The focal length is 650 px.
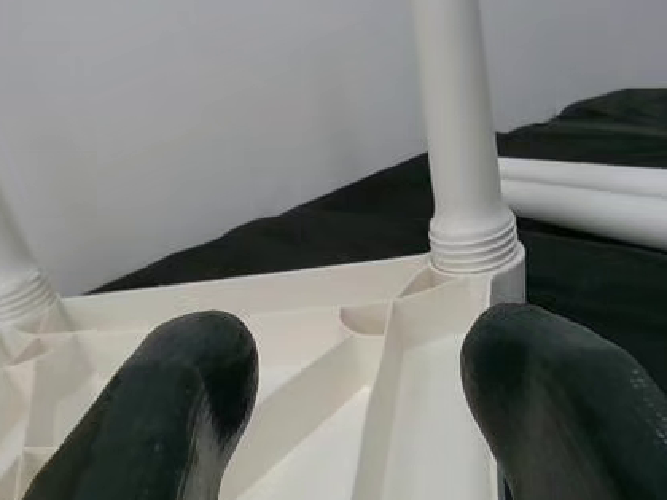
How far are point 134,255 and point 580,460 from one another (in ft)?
1.70

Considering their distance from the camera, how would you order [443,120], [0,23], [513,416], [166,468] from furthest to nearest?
[0,23], [443,120], [513,416], [166,468]

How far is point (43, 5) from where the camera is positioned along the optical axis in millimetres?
485

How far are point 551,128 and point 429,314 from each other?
445 mm

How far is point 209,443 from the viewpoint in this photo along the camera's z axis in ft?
0.25

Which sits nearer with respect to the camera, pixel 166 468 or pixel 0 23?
pixel 166 468

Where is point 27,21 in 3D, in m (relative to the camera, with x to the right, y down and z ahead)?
(-0.229, -0.171, 0.485)

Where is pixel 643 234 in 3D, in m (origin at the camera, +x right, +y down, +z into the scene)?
(0.212, -0.010, 0.451)

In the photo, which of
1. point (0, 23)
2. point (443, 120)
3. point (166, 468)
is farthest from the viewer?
point (0, 23)

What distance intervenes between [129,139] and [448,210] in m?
0.32

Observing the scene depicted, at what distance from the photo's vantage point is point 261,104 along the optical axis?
565 millimetres

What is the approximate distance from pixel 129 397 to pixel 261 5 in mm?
526

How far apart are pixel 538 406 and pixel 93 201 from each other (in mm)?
503

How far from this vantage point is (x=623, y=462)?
0.204 feet

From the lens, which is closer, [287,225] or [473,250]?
[473,250]

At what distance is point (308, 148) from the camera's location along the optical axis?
23.21 inches

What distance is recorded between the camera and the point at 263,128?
1.872ft

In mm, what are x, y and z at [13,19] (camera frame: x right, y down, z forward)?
(-238, -171, 480)

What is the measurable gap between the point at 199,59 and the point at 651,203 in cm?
36.1

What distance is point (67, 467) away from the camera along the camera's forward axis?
0.06 metres

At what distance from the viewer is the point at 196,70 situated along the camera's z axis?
0.54 meters

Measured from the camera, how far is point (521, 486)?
0.08 metres

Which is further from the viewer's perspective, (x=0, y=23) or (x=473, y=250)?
(x=0, y=23)
